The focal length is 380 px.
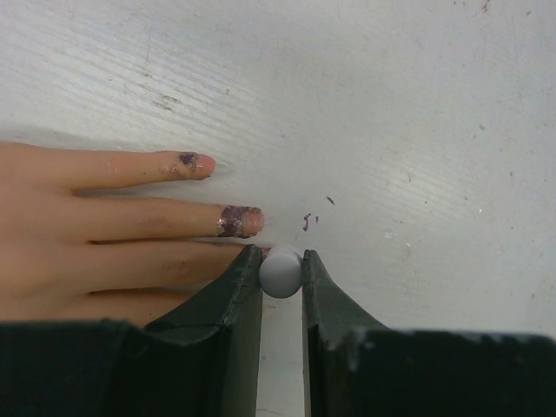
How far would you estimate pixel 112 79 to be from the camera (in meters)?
0.152

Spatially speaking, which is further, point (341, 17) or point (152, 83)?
point (341, 17)

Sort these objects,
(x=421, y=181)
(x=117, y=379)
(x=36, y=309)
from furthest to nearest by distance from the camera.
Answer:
(x=421, y=181) > (x=36, y=309) > (x=117, y=379)

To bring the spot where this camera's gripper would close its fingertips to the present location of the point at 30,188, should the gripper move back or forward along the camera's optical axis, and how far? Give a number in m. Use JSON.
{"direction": "back", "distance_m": 0.030}

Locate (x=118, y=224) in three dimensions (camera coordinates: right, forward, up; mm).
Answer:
(-55, 133, -6)

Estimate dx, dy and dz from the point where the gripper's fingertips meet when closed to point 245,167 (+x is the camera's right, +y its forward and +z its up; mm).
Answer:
(-17, 22, 37)

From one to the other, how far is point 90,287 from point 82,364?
0.109 meters

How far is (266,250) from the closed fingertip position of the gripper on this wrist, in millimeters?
23

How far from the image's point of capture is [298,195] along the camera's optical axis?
180mm

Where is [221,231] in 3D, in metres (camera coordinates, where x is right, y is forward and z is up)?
(-0.023, 0.155, -0.009)

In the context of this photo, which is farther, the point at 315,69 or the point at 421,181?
the point at 421,181

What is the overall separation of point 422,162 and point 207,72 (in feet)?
0.388

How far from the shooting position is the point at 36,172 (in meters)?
0.121

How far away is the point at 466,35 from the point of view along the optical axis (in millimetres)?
198

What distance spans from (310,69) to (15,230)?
0.435ft

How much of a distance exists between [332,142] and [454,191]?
3.16 inches

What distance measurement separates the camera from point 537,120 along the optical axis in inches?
8.62

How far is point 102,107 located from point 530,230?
24.6 centimetres

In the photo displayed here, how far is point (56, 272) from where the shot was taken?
0.121 m

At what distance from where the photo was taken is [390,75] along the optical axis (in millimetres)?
188

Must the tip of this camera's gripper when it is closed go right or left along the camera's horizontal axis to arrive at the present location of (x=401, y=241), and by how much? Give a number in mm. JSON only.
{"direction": "right", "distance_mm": 65}

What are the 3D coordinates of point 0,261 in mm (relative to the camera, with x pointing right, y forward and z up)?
(-81, 113, -16)

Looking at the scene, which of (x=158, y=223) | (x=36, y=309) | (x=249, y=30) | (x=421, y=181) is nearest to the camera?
(x=36, y=309)

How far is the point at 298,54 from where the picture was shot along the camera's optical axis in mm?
173

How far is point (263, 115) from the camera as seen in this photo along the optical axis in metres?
0.171

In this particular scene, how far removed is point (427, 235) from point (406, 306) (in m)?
0.041

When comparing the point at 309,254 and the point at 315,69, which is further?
the point at 315,69
